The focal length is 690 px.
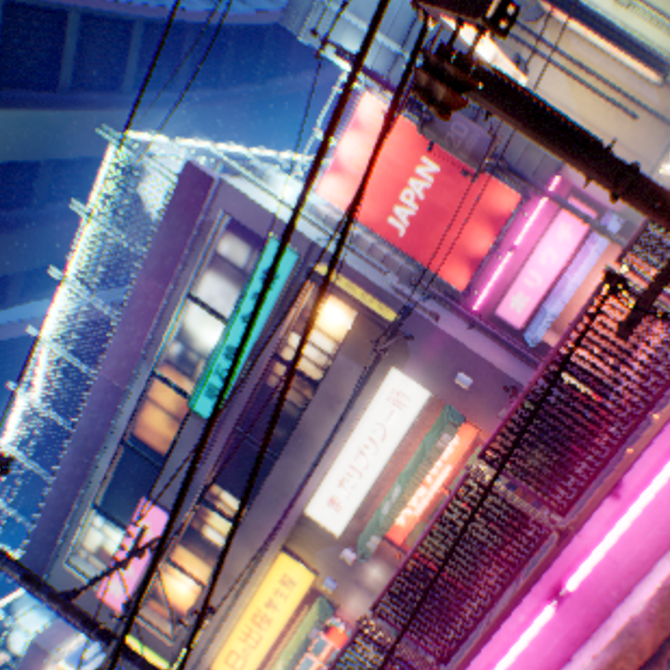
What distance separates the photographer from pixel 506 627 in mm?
7017

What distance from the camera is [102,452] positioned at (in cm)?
2297

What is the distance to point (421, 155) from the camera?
18.8 meters

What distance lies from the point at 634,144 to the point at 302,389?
36.2ft

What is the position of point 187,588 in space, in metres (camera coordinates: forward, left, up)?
(23.56, 4.80, -8.58)

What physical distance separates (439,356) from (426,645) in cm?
1049

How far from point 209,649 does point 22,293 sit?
21654 millimetres

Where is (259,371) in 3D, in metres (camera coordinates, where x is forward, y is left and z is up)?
(20.15, 1.99, -1.14)

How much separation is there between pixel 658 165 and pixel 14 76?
24.7 m

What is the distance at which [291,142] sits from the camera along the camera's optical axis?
50.9 metres

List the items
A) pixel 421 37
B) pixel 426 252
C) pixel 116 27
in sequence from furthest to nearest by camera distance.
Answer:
1. pixel 116 27
2. pixel 426 252
3. pixel 421 37

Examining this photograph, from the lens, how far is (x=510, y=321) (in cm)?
1918

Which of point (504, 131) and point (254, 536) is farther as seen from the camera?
point (254, 536)

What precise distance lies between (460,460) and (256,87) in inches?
1225

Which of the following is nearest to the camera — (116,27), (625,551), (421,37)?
(421,37)

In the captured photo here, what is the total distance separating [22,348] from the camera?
4240 centimetres

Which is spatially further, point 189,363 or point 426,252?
point 189,363

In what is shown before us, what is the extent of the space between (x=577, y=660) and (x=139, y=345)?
56.9 feet

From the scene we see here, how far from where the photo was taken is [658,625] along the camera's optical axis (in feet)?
19.1

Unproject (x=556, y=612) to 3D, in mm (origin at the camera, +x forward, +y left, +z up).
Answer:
(6756, -2324, -2926)

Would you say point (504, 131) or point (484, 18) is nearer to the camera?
point (484, 18)

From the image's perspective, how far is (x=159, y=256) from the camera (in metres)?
20.7

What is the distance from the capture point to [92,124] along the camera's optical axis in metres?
32.3
